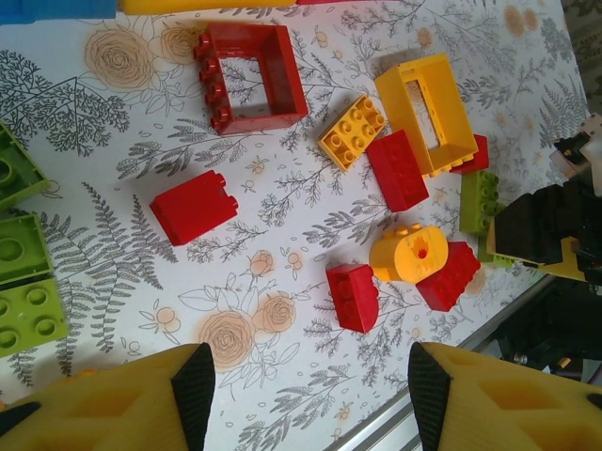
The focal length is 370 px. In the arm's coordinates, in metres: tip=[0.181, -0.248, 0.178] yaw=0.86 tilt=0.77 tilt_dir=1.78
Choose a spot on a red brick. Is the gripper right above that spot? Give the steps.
Red brick: pixel (193, 205)
Going straight down, the gripper lands at: (181, 310)
Offset right in the image ≈ -0.002 m
Offset up in the image ≈ 0.063 m
Image right, in the arm's axes = (cos(yaw), sin(yaw)) = (cos(0.86), sin(0.86)) = (0.652, 0.758)
Image up, in the arm's axes = (-sin(yaw), cos(yaw)) = (-0.758, 0.652)
Move = offset right · image right + offset up · image up = -0.002 · (0.652, 0.758) + 0.063 · (-0.758, 0.652) = (-0.049, 0.040) m
New position = tip + move = (0.181, -0.248) + (-0.049, 0.040) = (0.132, -0.208) m
Distance to move = √((-0.049)² + 0.040²) = 0.063 m
Lined up (within 0.02 m)? 0.063 ≥ 0.02, so no
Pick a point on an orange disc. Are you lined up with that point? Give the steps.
Orange disc: pixel (406, 254)
Going straight down, the gripper lands at: (181, 310)
Offset right in the image ≈ 0.166 m
Offset up in the image ≈ 0.037 m
Image right, in the arm's axes = (cos(yaw), sin(yaw)) = (cos(0.86), sin(0.86)) = (0.652, 0.758)
Image up, in the arm's axes = (-sin(yaw), cos(yaw)) = (-0.758, 0.652)
Move = offset right · image right + offset up · image up = 0.166 · (0.652, 0.758) + 0.037 · (-0.758, 0.652) = (0.080, 0.150) m
New position = tip + move = (0.181, -0.248) + (0.080, 0.150) = (0.261, -0.098) m
Distance to move = √(0.080² + 0.150²) = 0.170 m
Lined up (within 0.02 m)? 0.170 ≥ 0.02, so no
